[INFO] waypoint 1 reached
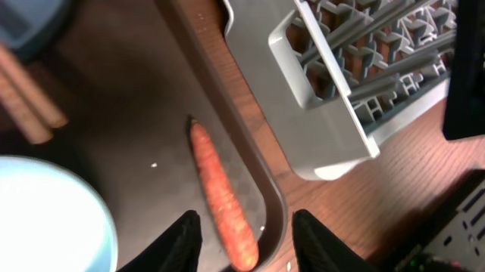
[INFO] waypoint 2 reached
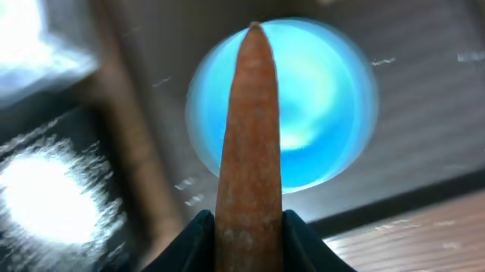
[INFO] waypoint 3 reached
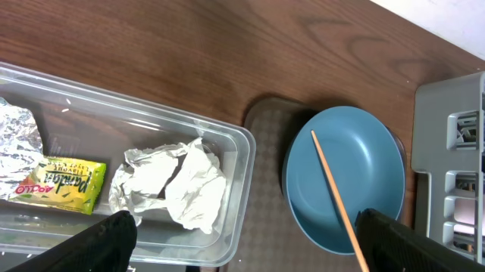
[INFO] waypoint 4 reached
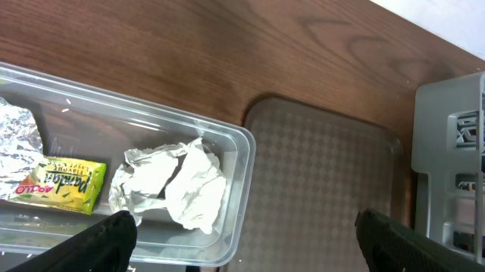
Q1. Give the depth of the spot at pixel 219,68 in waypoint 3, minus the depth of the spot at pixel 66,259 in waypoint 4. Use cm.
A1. 28.7

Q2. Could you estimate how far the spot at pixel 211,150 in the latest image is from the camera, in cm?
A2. 30.7

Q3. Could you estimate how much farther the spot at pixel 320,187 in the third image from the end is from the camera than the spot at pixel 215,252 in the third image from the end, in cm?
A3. 13.2

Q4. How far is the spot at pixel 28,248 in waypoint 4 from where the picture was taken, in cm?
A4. 17.9

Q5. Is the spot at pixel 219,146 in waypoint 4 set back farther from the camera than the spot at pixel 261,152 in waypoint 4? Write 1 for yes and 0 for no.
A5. 0

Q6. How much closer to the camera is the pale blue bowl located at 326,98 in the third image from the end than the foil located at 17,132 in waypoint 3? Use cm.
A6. 4.5

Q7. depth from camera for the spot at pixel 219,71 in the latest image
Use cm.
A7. 34.6

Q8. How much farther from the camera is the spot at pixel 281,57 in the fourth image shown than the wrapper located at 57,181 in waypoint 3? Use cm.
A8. 12.1

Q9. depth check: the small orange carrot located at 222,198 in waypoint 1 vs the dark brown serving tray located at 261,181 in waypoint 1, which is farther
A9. dark brown serving tray

